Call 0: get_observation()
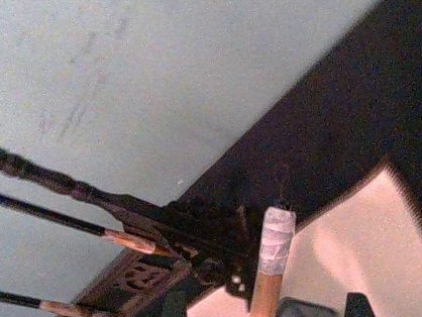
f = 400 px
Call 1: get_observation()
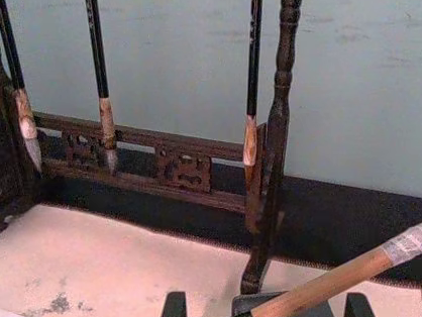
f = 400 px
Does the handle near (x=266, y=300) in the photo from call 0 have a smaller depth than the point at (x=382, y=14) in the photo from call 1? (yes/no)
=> Yes
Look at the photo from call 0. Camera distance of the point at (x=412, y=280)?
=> ~22 cm
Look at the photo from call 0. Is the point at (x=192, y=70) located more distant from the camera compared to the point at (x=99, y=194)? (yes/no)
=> Yes
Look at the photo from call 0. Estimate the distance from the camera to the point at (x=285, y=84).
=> ~41 cm
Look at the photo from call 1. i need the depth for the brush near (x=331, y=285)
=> ~21 cm
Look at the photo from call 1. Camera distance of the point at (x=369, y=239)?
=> ~37 cm
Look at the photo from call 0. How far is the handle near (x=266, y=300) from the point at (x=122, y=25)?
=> ~27 cm
